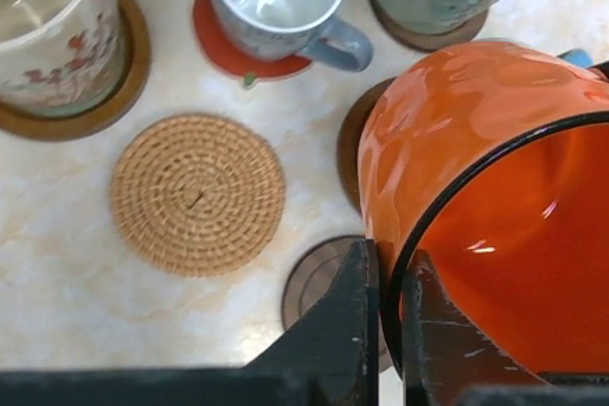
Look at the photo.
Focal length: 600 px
[request] If the dark wooden coaster located at (45, 130) is the target, which direction of camera turn would correct the aim, right or left? Return JSON.
[reply] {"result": "left"}
[request] To reach the orange mug located at (567, 196) from the image centre, should the gripper move towards or away from the image's right edge? Return JSON.
[reply] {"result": "towards"}
